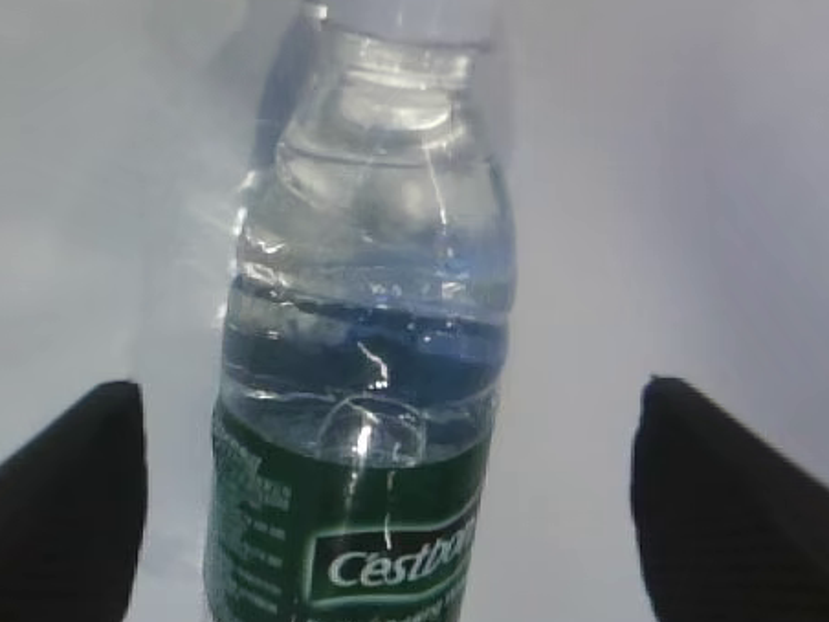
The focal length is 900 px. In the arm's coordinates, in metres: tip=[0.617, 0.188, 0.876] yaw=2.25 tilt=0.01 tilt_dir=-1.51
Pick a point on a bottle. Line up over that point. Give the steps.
Bottle: pixel (375, 287)
Going straight down, the gripper lands at: (390, 288)
Error right in the image ≈ -0.003 m
Error up in the image ≈ 0.000 m
Image right, in the arm's axes = (cos(yaw), sin(yaw)) = (cos(2.25), sin(2.25)) = (-0.628, 0.778)
Image up, in the arm's axes = (-sin(yaw), cos(yaw)) = (-0.778, -0.628)
Move = error right · image right + error up · image up = -0.003 · (-0.628, 0.778) + 0.000 · (-0.778, -0.628) = (0.002, -0.002) m
New position = tip + move = (0.617, 0.188) + (0.002, -0.002) = (0.619, 0.186) m
Length of the move = √(0.002² + (-0.002)²) = 0.003 m
Lined up before the move (within 0.02 m)? 0.003 < 0.02, so yes
